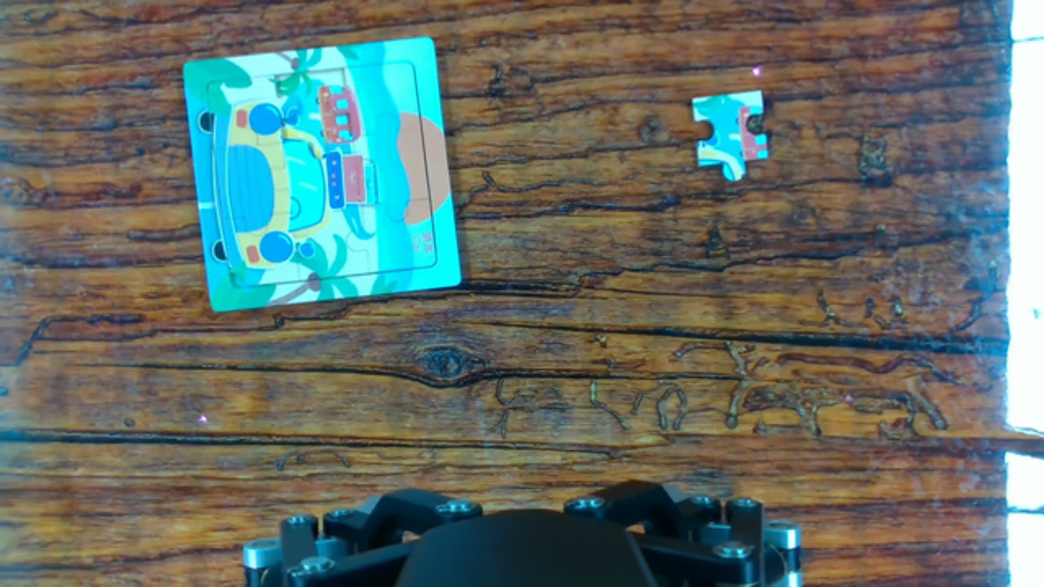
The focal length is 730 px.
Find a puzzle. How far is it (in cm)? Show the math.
Pixel: (734, 145)
Edge pixels: (726, 95), (735, 180)
Apparent size = sqrt((735 - 726)**2 + (180 - 95)**2) = 85 px
Actual size ~ 5.1 cm
Distance from the camera = focal length * actual size / apparent size = 730 * 5.1 / 85 = 43.8 cm
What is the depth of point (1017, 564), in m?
0.454
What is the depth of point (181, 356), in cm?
44.4
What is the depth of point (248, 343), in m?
0.445
